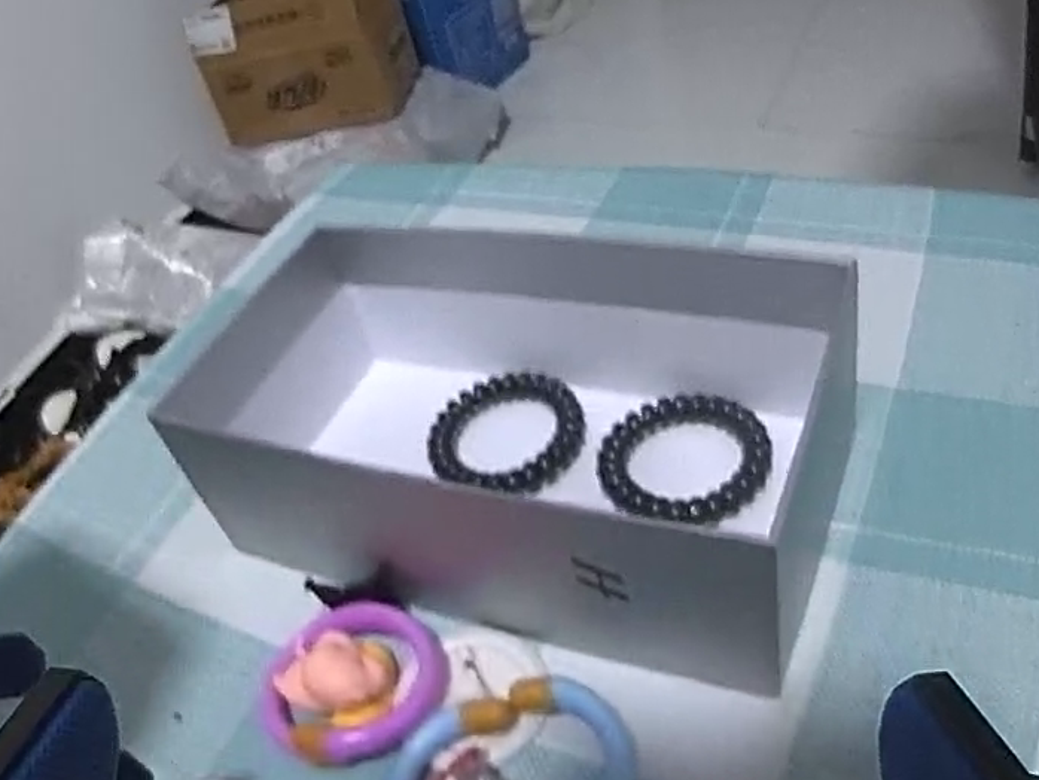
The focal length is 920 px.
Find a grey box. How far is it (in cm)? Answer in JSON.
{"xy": [302, 416], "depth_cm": 31.7}
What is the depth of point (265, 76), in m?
1.175
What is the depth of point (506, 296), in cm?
29.6
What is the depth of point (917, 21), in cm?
137.0
